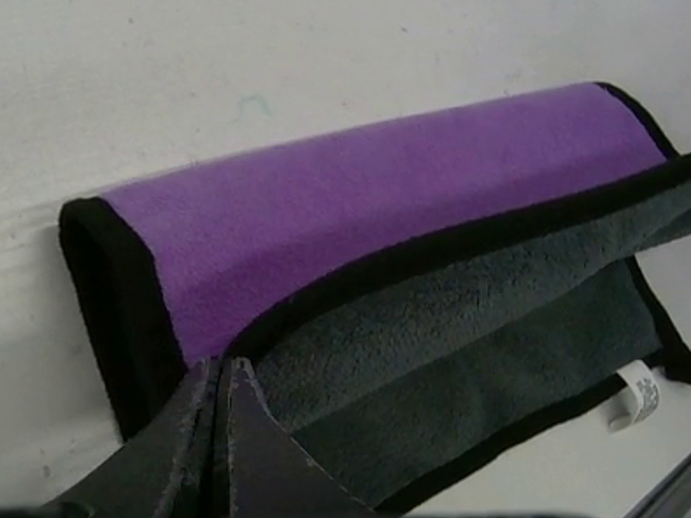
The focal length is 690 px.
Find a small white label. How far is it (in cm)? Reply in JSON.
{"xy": [639, 397], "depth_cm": 31.9}
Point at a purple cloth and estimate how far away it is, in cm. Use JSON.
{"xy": [244, 229], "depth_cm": 22.4}
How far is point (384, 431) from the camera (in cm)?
25.1
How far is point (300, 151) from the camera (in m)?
0.265
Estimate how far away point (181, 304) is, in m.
0.197
